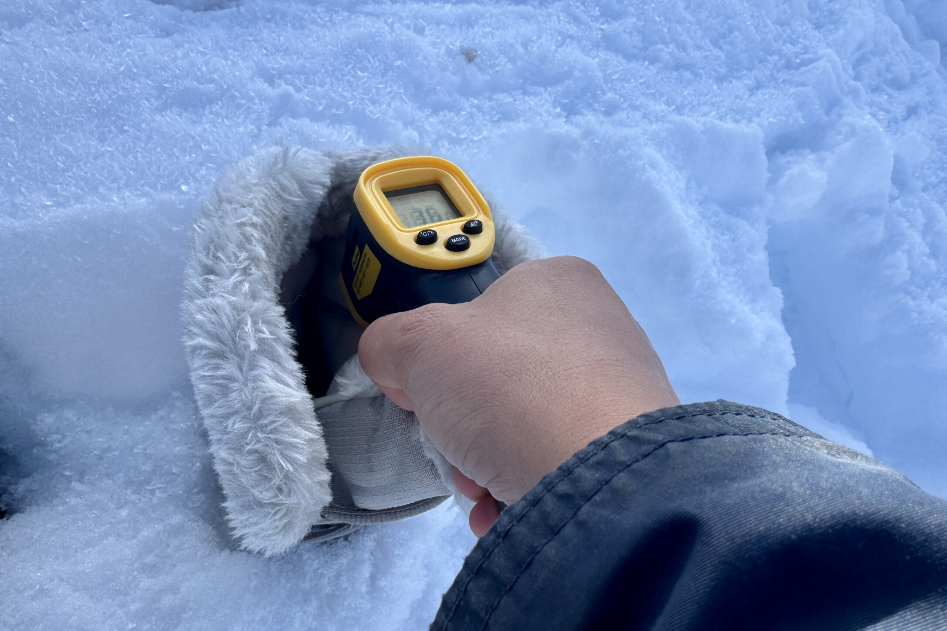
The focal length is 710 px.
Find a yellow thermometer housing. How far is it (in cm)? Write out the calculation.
Location: (416, 237)
Opposite edges: (361, 322), (459, 169)
Size in the image = sqrt((459 - 361)**2 + (322 - 169)**2) = 182 px
Real size ~ 6.2 cm
Distance from the camera = focal length * real size / size in the image = 710 * 6.2 / 182 = 24.2 cm
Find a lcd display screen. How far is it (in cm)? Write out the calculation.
Location: (421, 205)
Opposite edges: (388, 202), (459, 211)
Size in the image = sqrt((459 - 388)**2 + (211 - 202)**2) = 72 px
Real size ~ 2.5 cm
Distance from the camera = focal length * real size / size in the image = 710 * 2.5 / 72 = 24.7 cm
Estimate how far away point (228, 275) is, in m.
0.217
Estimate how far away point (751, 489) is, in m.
0.130
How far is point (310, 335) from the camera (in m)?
0.284
